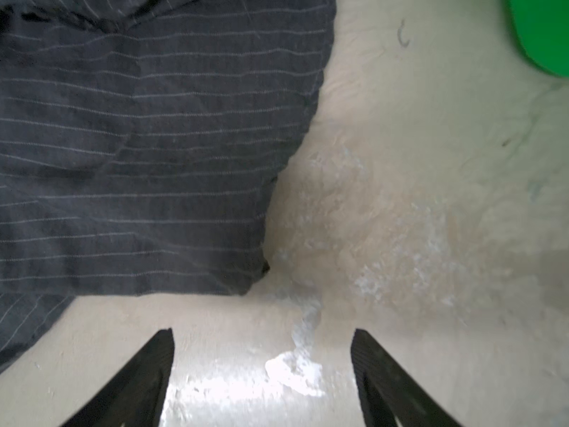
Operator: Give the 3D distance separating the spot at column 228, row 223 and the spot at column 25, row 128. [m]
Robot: 0.141 metres
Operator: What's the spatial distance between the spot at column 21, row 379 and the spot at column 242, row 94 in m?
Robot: 0.222 metres
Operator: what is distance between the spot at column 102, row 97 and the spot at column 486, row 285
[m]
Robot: 0.239 metres
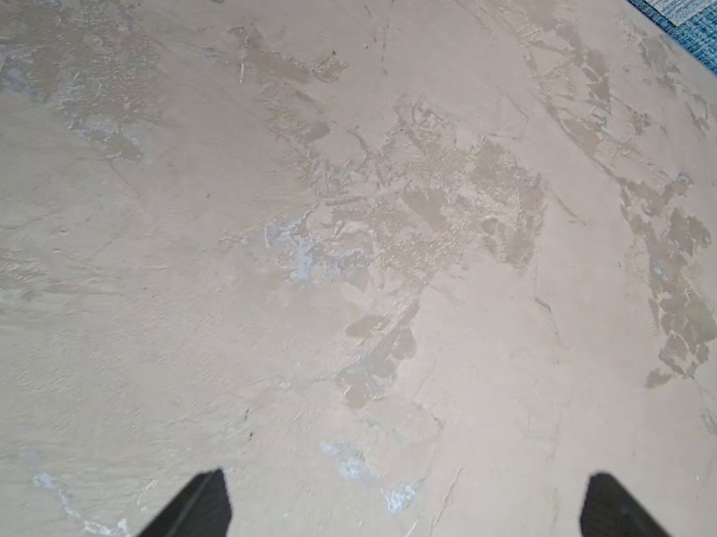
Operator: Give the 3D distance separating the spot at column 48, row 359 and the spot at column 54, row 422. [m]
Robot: 0.027 metres
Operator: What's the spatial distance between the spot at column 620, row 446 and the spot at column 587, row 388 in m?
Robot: 0.053 metres
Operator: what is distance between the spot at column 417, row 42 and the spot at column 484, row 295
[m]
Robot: 0.180 metres
